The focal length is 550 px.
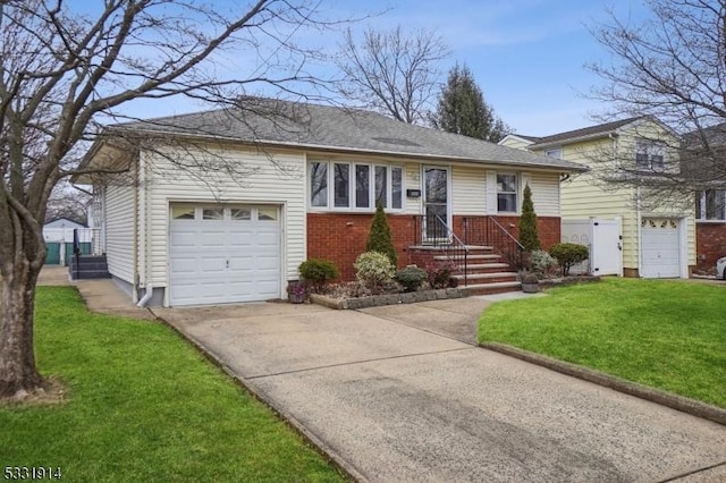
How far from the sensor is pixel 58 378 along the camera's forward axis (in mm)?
5707

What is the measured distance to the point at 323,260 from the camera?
12.6 m

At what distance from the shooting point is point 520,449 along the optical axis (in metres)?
4.11

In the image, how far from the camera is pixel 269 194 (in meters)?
12.2

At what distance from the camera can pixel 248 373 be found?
20.3ft

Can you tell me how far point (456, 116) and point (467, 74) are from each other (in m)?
2.74

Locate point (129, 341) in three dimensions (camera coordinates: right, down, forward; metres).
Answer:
(-3.25, 1.40, 7.61)

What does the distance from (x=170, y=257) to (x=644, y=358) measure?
29.4 ft

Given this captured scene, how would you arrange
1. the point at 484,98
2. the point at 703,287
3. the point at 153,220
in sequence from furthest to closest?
1. the point at 484,98
2. the point at 703,287
3. the point at 153,220

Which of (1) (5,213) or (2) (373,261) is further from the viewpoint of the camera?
(2) (373,261)

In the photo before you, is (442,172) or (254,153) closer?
(254,153)

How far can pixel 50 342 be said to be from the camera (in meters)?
7.27

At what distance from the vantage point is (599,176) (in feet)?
38.4

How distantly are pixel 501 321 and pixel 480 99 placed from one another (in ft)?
84.4

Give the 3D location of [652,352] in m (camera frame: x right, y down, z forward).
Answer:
(3.56, 1.36, 6.71)

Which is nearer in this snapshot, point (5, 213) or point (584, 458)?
point (584, 458)

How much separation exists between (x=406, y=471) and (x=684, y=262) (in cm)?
2072

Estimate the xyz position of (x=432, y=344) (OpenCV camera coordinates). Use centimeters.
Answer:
(100, 146, 779)

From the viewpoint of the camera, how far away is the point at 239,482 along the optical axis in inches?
137

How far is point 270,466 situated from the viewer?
3711 millimetres

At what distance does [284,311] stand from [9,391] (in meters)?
6.08

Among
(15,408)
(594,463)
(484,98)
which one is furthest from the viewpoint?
(484,98)

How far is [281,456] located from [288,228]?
890 cm
